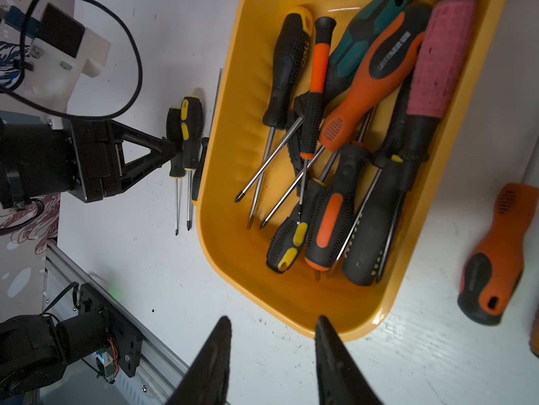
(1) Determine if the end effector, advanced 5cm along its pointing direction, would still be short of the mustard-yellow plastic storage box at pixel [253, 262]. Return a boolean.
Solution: True
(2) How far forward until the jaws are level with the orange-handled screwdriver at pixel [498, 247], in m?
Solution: The gripper's remaining advance to be level with the orange-handled screwdriver at pixel [498, 247] is 0.05m.
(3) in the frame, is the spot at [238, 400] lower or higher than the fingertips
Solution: In the frame, the spot at [238, 400] appears lower than the fingertips.
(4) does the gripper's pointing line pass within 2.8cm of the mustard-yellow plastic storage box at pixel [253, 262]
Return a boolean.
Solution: False
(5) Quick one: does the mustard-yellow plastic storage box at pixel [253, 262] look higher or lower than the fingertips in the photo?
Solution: In the photo, the mustard-yellow plastic storage box at pixel [253, 262] appears higher than the fingertips.
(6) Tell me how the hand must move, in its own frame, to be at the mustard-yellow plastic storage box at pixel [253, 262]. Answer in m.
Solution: The TCP reaches the mustard-yellow plastic storage box at pixel [253, 262] after a tool-frame translation of 0.02m to the left, 0.06m down and 0.10m forward.
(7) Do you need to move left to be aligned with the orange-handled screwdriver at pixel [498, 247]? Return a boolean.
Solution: False
